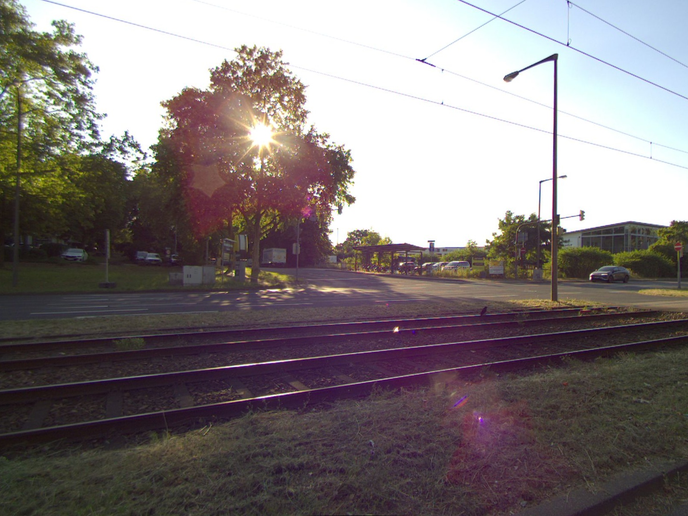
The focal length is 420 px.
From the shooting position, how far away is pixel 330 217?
48.7m

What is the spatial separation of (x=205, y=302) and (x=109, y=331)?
718cm

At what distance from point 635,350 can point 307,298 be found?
12.6m

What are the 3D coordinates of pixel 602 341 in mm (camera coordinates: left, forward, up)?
(-5369, 8606, -1661)

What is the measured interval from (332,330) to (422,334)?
2135 mm

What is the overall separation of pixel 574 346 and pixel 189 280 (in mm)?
23912

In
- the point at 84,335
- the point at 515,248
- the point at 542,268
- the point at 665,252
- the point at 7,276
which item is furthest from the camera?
the point at 665,252

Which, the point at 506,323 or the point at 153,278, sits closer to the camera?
the point at 506,323

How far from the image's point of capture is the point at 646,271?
58918 mm

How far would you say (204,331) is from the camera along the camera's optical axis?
894cm

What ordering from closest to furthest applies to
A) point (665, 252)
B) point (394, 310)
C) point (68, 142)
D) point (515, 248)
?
1. point (394, 310)
2. point (68, 142)
3. point (515, 248)
4. point (665, 252)

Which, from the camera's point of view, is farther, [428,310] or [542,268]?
[542,268]

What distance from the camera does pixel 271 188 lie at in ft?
124

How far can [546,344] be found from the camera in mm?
8109

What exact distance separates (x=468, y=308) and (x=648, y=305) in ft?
23.8

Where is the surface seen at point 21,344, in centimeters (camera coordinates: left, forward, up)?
(557, 749, -144)

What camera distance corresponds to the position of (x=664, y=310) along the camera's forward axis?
553 inches

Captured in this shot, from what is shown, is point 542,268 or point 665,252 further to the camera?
point 665,252

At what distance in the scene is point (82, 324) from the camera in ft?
29.9

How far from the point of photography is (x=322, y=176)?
37.0 metres

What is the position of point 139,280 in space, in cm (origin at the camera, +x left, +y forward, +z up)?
(1260, 2656, -130)

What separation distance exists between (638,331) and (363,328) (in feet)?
21.6

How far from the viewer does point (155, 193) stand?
150 ft
